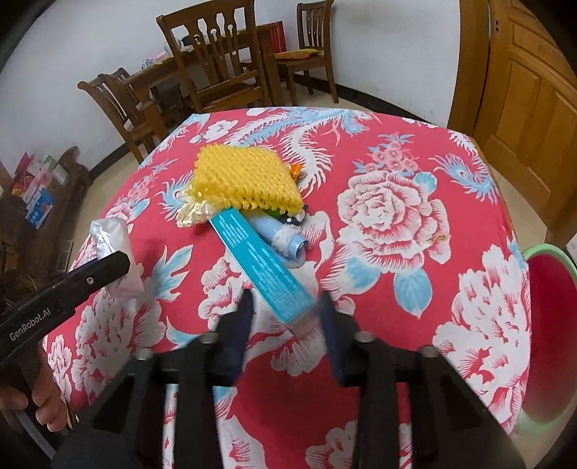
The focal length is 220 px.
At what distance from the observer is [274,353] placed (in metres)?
0.14

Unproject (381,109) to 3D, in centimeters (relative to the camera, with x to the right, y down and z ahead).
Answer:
(68.2, -93.9, 129.7)

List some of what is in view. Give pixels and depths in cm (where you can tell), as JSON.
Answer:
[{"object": "blue tube", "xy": [281, 235], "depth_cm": 15.7}, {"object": "yellow foam net", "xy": [245, 180]}]

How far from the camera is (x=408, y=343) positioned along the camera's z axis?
0.12m

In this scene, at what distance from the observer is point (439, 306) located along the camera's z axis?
0.13 m

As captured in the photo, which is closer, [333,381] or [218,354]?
[218,354]

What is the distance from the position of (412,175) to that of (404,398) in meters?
0.21

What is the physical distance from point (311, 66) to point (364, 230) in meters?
1.58

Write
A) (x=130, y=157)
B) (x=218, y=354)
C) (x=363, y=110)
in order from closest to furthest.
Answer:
(x=218, y=354), (x=363, y=110), (x=130, y=157)

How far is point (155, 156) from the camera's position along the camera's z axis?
336 millimetres

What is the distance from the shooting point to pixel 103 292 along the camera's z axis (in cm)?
18.6

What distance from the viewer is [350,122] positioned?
0.29 metres

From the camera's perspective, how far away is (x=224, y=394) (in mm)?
121

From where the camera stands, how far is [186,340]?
0.15m

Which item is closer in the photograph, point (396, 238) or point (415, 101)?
point (396, 238)

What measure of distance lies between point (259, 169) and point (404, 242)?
13.3 cm

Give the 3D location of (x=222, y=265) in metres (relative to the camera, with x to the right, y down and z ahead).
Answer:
(-0.054, 0.022, 0.182)

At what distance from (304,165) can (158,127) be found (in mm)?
1092
